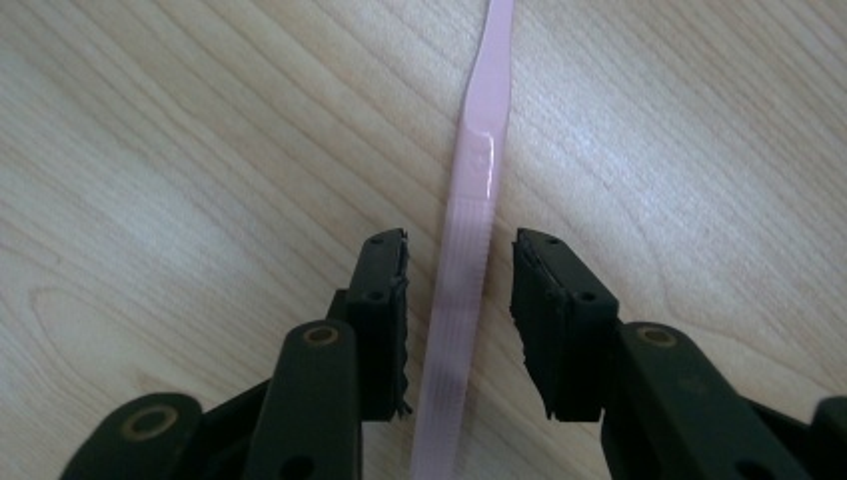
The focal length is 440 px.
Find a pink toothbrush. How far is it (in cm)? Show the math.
Location: (470, 241)
Edges: (442, 236), (487, 243)
Apparent size = sqrt((487 - 442)^2 + (243 - 236)^2) = 46 px
Real size ≈ 1.3 cm
Distance = focal length * real size / apparent size = 440 * 1.3 / 46 = 12.4 cm
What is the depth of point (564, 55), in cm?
11.3
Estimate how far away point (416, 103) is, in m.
0.117
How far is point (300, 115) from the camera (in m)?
0.120
